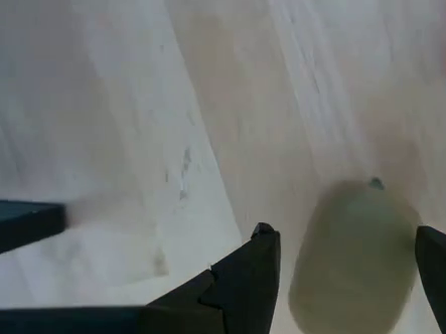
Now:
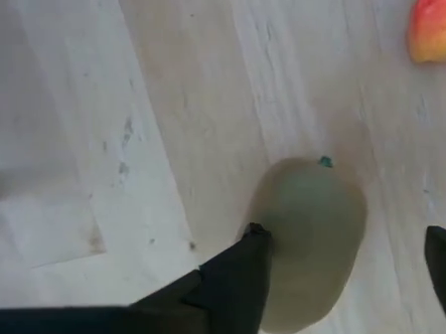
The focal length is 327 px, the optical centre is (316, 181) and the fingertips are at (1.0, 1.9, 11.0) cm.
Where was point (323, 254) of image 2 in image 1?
[379, 274]
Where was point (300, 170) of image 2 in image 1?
[352, 193]
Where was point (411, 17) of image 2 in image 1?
out of view
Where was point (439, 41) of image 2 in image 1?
out of view
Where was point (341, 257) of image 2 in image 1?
[397, 276]
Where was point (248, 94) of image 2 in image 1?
[297, 117]
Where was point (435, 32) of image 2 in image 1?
out of view
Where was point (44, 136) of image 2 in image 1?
[112, 168]
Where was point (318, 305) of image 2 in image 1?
[379, 324]
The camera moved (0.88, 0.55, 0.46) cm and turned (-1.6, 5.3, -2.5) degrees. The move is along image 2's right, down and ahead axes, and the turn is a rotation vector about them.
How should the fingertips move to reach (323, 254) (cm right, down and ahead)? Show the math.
Match in image 1: (379, 274)
Lens distortion: small
With the camera's turn undone = (379, 274) rotated by (1.6, -5.3, 2.5) degrees = (344, 265)
Shift in x = 344 - 323 = 21 px
Pixels from centre = 344 - 316 = 28 px
Depth = (focal length * move right - pixels from centre * move ahead) / shift = (327 * 0.88 - 28 * 0.46) / 21 = (287.76 - 12.88) / 21 = 274.88 / 21 = 13.1 cm
Right of the camera = (x - centre x) * depth / focal length = (323 - 316) * 13.1 / 327 = 0.3 cm
Down from the camera = (y - centre y) * depth / focal length = (254 - 181) * 13.1 / 327 = 2.9 cm
From the fingertips = (right, down, depth) - fingertips = (0.3, 2.9, 13.1) - (1.0, 1.9, 11.0) = (-0.7, 1.0, 2.1) cm
Between the fingers? no
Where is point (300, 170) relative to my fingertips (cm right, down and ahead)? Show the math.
Match in image 1: (352, 193)
Lens distortion: small
With the camera's turn undone = (352, 193) rotated by (1.6, -5.3, 2.5) degrees = (321, 185)
Shift in x = 321 - 300 = 21 px
Pixels from centre = 321 - 316 = 5 px
Depth = (focal length * move right - pixels from centre * move ahead) / shift = (327 * 0.88 - 5 * 0.46) / 21 = (287.76 - 2.3) / 21 = 285.46 / 21 = 13.6 cm
Right of the camera = (x - centre x) * depth / focal length = (300 - 316) * 13.6 / 327 = -0.7 cm
Down from the camera = (y - centre y) * depth / focal length = (170 - 181) * 13.6 / 327 = -0.5 cm
From the fingertips = (right, down, depth) - fingertips = (-0.7, -0.5, 13.6) - (1.0, 1.9, 11.0) = (-1.7, -2.4, 2.6) cm
Between the fingers? no
